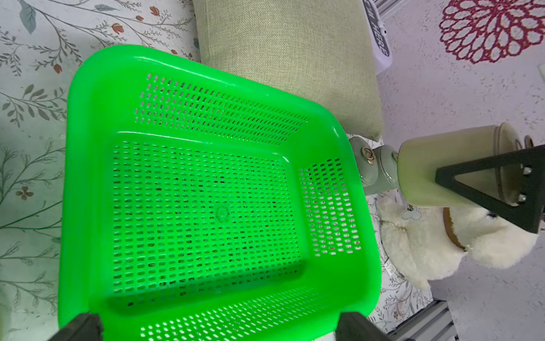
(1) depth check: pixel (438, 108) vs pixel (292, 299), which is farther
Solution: pixel (438, 108)
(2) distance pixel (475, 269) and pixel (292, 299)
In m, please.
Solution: 0.537
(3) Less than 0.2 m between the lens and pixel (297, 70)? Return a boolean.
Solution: false
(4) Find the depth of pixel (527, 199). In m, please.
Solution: 0.263
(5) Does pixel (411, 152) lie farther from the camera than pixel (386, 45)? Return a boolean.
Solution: false
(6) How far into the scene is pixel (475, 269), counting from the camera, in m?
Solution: 0.662
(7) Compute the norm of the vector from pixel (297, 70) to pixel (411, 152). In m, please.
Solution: 0.163
